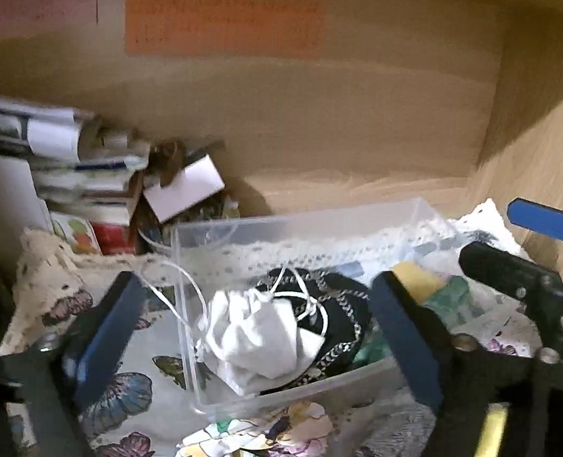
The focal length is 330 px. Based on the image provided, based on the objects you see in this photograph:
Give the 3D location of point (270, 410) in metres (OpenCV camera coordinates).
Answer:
(-0.004, 0.101, 0.161)

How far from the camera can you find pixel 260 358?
0.623ft

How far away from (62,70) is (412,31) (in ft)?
1.337

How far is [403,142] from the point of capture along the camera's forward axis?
42.0 centimetres

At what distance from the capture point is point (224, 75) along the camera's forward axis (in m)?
0.309

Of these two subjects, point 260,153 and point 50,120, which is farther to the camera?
point 260,153

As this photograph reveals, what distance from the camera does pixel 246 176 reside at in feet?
1.262

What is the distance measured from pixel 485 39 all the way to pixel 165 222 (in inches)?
19.58

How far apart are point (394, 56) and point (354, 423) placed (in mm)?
385

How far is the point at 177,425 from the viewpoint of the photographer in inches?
7.36

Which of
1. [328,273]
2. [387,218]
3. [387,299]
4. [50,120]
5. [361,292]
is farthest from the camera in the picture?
[387,218]

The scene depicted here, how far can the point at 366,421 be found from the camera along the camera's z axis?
0.660 ft

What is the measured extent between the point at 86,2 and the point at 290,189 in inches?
12.78

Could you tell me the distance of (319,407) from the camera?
0.175 m

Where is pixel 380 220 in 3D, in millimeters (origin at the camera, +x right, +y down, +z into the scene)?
(106, -7, 339)

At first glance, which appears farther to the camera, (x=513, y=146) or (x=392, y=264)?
(x=513, y=146)

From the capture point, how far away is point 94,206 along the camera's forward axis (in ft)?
0.795
